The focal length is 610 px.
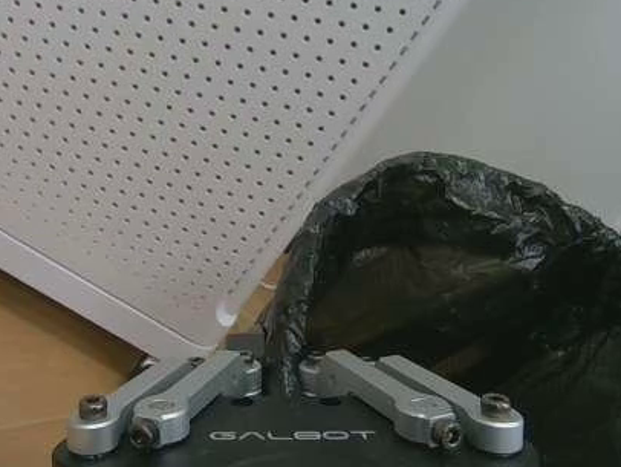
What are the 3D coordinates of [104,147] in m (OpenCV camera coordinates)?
(-0.186, -0.077, 0.526)

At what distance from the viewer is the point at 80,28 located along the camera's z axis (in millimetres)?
479

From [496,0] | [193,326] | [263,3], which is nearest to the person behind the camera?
[263,3]

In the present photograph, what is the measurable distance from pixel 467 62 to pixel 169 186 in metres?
0.584

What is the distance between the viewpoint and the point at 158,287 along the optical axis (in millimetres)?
590

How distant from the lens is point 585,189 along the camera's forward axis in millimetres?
1020

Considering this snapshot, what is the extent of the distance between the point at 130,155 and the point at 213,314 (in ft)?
0.590

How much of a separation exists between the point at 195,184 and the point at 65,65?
15.3cm

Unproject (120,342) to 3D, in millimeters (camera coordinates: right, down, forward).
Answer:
(-227, 130, 705)

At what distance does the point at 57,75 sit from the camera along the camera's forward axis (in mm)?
498

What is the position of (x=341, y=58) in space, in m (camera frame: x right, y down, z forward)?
(0.025, -0.140, 0.483)

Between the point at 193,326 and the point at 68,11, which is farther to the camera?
the point at 193,326

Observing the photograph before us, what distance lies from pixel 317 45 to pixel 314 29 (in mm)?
12

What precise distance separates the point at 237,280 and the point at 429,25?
28.7 centimetres

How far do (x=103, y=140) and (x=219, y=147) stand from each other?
107 mm

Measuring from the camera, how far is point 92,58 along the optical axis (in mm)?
490

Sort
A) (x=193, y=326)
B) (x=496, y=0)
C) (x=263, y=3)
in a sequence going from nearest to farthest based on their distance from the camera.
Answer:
1. (x=263, y=3)
2. (x=193, y=326)
3. (x=496, y=0)

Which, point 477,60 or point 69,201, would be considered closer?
point 69,201

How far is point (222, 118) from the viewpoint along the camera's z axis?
509 mm

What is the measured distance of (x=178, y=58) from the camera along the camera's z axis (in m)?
0.488

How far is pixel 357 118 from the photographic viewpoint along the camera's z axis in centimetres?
50.9

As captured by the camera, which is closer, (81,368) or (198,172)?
(198,172)

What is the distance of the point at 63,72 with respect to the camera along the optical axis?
49.6 centimetres
